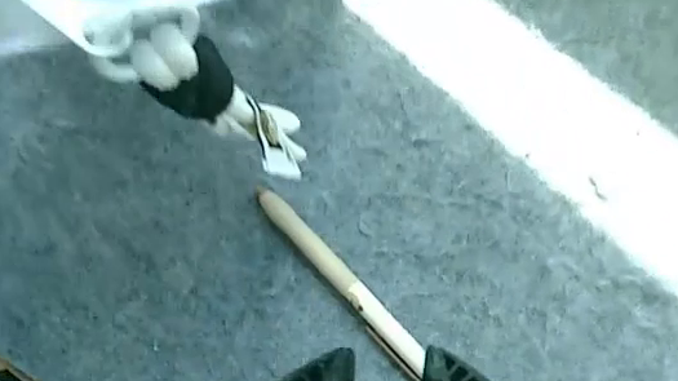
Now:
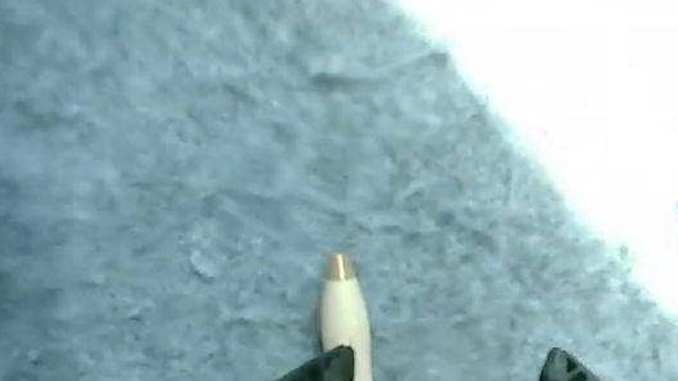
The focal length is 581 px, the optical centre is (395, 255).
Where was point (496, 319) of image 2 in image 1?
[509, 242]
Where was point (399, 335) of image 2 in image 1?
[463, 254]
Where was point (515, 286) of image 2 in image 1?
[516, 225]
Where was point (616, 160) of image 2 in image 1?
[557, 161]
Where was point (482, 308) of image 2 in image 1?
[501, 237]
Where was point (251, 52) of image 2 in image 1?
[382, 131]
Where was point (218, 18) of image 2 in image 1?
[367, 118]
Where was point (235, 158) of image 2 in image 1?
[379, 179]
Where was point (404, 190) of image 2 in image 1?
[457, 185]
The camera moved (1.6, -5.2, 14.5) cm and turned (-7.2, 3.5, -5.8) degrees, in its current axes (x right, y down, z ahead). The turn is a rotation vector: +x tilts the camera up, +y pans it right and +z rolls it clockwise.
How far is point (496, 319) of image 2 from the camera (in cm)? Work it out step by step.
Same point in image 1: (509, 242)
Lens distortion: small
Without the rotation = (509, 242) rotated by (7.2, -3.5, 5.8) degrees = (478, 179)
Parallax in y = 179 − 319 = -140 px
Pixels from centre = 179 − 255 = -76 px
Depth = (focal length × move down − pixels from centre × move ahead) ÷ parallax = (581 × (-5.2) − (-76) × 14.5) ÷ (-140) = (-3021.2 − (-1102)) ÷ (-140) = -1919.2 ÷ (-140) = 13.7 cm
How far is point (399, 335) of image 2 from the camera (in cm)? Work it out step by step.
Same point in image 1: (463, 254)
Lens distortion: small
Without the rotation = (463, 254) rotated by (7.2, -3.5, 5.8) degrees = (431, 186)
Parallax in y = 186 − 335 = -149 px
Pixels from centre = 186 − 255 = -69 px
Depth = (focal length × move down − pixels from centre × move ahead) ÷ parallax = (581 × (-5.2) − (-69) × 14.5) ÷ (-149) = (-3021.2 − (-1000.5)) ÷ (-149) = -2020.7 ÷ (-149) = 13.6 cm
